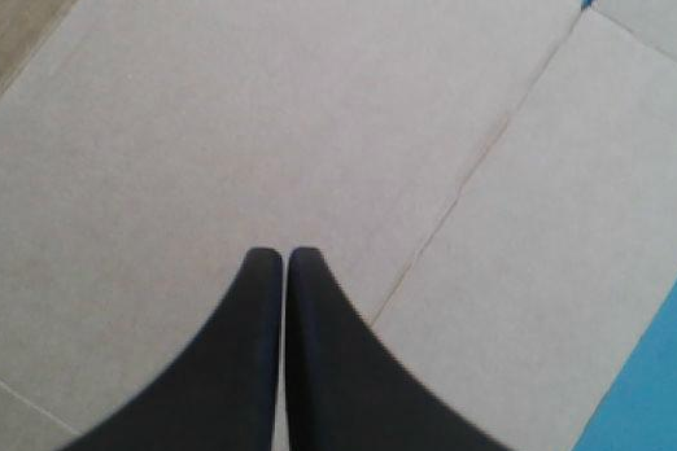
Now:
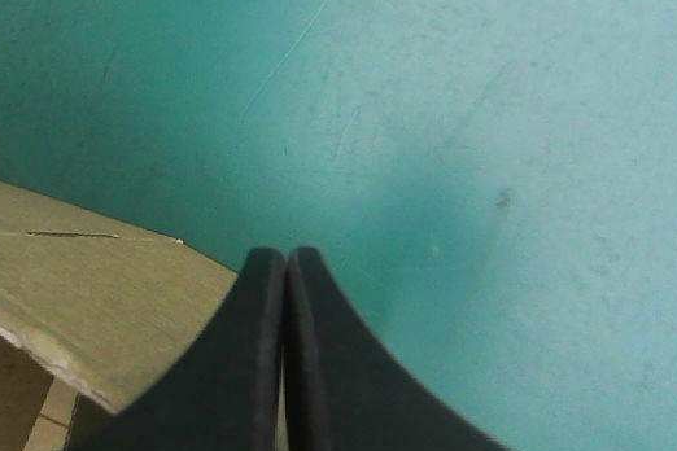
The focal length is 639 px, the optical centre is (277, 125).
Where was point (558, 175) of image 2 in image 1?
out of view
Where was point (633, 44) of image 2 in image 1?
out of view
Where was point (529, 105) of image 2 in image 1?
out of view
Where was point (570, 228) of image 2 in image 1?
out of view
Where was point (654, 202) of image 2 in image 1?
out of view
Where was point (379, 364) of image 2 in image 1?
on the gripper
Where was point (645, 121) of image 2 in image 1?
out of view
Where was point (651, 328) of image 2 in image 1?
out of view
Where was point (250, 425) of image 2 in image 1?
on the gripper
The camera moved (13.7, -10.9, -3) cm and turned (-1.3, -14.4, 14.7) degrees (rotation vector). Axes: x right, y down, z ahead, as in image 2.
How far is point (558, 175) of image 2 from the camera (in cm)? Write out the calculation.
Match in image 1: out of view, so can't triangulate
Depth: about 26.4 cm
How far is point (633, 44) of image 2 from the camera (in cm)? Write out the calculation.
Match in image 1: out of view, so can't triangulate
Depth: about 26.1 cm
